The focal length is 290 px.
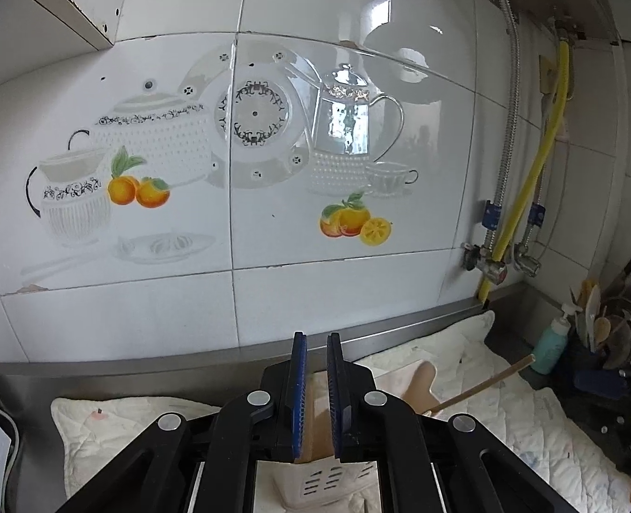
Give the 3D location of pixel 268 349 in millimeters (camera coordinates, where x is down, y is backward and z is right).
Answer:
(118, -354, -61)

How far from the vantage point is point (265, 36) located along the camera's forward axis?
219mm

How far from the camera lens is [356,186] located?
321 mm

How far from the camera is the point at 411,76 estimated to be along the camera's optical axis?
28.7 cm

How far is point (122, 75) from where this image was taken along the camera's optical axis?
7.21 inches

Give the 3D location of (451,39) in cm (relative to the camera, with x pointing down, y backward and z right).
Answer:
(-30.2, -28.1, 18.5)

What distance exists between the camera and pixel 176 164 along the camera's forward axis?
241 millimetres

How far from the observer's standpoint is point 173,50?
0.633 feet

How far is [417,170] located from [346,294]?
0.19 metres

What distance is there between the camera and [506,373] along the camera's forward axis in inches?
7.63

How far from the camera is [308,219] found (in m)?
0.32

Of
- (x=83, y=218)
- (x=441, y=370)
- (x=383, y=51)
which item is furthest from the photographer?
(x=441, y=370)

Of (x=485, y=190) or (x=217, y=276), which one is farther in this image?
(x=485, y=190)

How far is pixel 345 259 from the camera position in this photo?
357mm

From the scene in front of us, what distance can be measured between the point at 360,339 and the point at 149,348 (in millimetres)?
284

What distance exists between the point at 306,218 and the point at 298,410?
0.25 m

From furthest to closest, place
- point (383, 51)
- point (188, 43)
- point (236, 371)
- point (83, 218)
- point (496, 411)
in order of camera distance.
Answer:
point (496, 411)
point (236, 371)
point (383, 51)
point (83, 218)
point (188, 43)

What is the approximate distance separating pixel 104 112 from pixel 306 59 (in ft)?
0.67

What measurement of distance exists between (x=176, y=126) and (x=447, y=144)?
332 mm

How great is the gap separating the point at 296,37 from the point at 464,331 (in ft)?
1.73

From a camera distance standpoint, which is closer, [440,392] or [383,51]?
[383,51]

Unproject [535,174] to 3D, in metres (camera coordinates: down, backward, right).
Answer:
(-0.137, -0.354, 0.354)

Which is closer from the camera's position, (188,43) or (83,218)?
(188,43)
